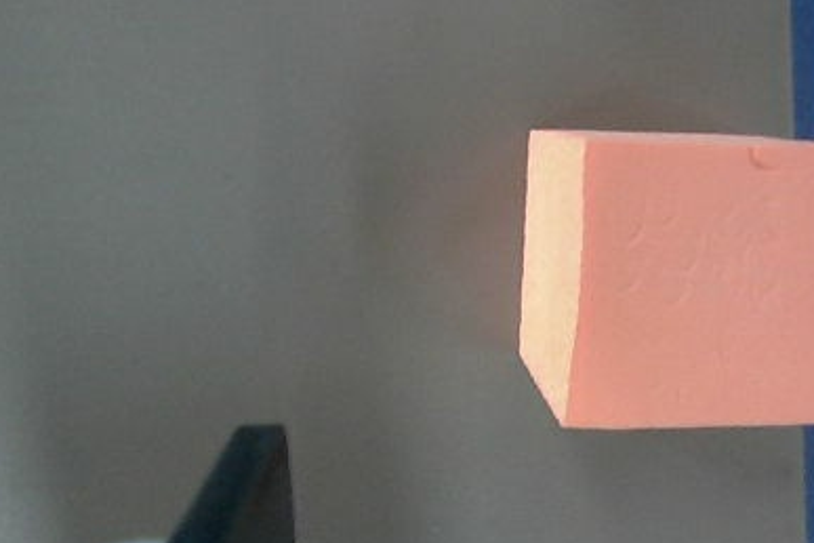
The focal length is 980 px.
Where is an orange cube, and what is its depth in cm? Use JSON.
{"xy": [688, 253], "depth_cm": 20.5}
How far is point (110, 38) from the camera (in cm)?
23.9
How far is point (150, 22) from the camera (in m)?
0.240
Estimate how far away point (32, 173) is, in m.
0.240
